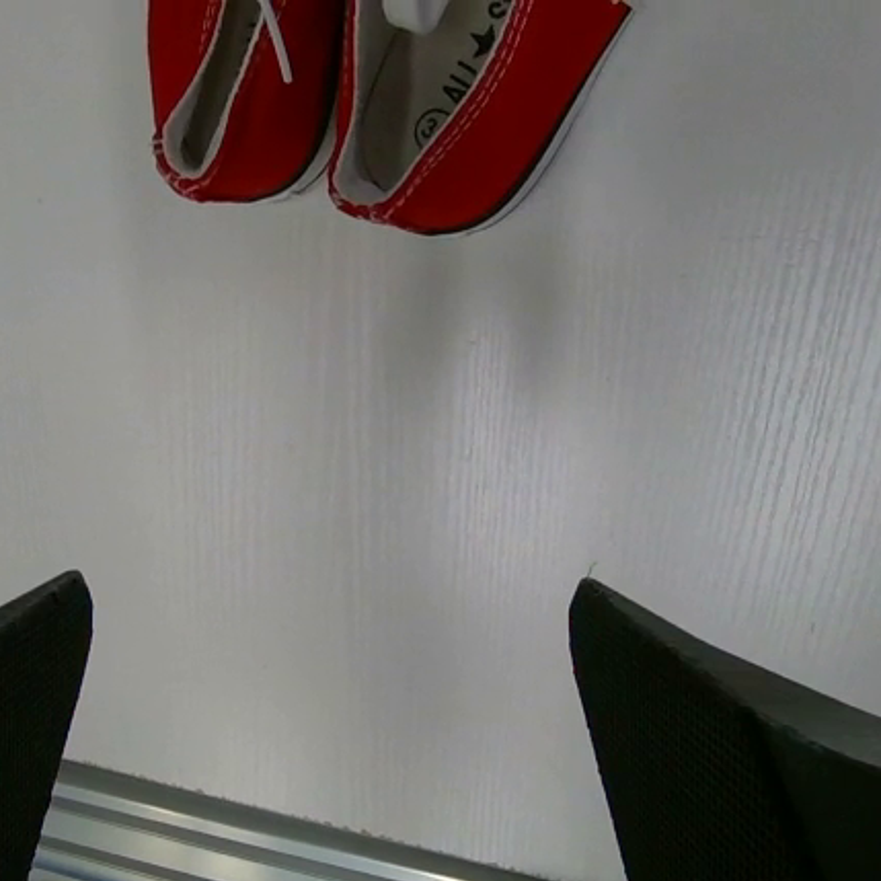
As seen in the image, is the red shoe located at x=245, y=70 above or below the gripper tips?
Above.
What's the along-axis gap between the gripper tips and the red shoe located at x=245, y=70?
13.5 cm.
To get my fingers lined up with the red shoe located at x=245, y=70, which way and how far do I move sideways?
Left by 2.3 cm.
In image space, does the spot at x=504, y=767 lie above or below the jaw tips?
Below.
